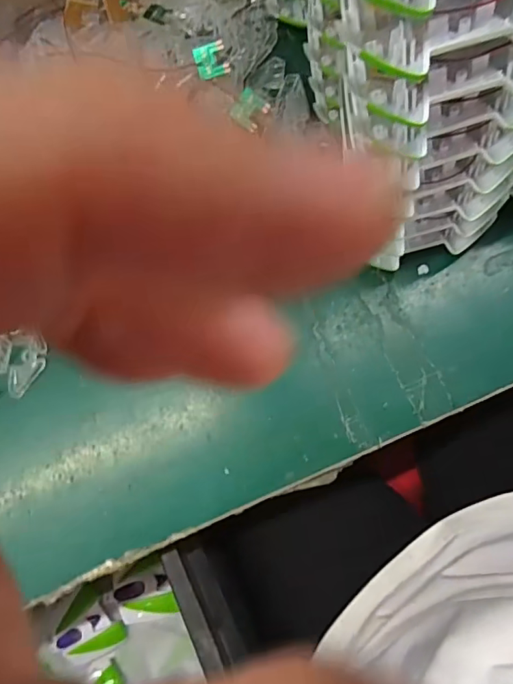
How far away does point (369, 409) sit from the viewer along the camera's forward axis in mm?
361

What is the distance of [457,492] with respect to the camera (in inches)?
20.67

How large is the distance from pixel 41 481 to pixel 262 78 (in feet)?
1.235

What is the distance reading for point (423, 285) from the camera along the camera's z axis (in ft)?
1.220

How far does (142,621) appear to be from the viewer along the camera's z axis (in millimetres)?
696

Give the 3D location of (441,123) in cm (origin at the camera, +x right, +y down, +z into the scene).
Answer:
(9.5, -11.2, 24.9)

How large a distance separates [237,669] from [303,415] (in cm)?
24.4

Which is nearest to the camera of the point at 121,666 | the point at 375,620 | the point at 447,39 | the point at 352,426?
the point at 447,39

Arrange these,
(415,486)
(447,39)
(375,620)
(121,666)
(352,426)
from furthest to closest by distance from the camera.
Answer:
(121,666) > (415,486) > (375,620) > (352,426) > (447,39)

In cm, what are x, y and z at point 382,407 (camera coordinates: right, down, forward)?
(9.4, 4.8, 36.0)

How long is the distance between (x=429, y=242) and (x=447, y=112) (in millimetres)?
124

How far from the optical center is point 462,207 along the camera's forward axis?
1.036 feet

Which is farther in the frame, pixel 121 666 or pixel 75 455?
pixel 121 666

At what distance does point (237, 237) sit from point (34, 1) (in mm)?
263

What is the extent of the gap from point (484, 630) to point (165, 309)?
1.082 feet

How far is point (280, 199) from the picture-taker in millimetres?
391

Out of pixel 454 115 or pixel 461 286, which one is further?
pixel 461 286

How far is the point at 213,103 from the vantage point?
0.403m

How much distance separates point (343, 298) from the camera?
379 mm

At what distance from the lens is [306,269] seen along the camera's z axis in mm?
387

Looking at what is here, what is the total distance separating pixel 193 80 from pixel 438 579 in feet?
1.497

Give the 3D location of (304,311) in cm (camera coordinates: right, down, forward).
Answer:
(3.8, -2.4, 38.3)
